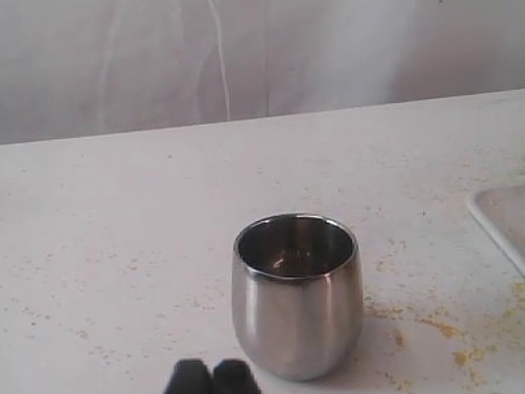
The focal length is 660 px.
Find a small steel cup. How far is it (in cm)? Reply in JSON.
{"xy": [293, 255], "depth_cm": 39.0}
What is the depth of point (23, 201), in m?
0.599
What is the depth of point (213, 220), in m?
0.534
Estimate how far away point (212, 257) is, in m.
0.485
